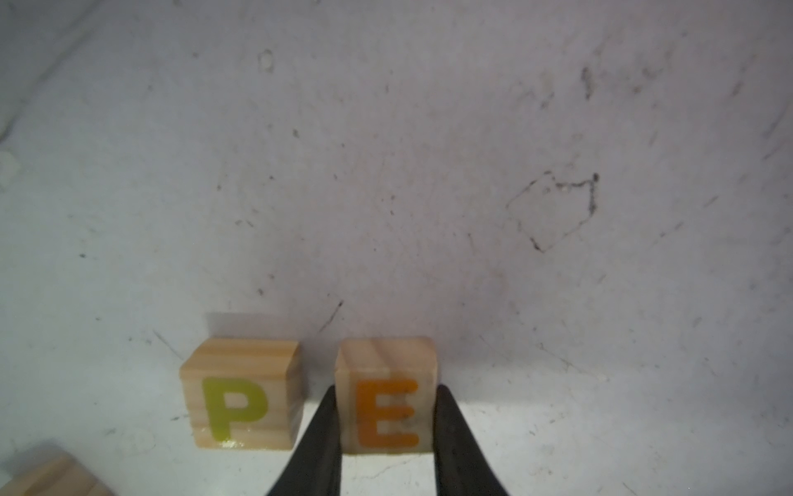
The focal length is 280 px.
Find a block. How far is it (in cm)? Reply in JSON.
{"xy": [386, 369], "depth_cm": 8.0}
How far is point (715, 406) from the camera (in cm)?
10.4
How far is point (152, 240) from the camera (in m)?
0.08
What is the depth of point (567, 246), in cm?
8.3
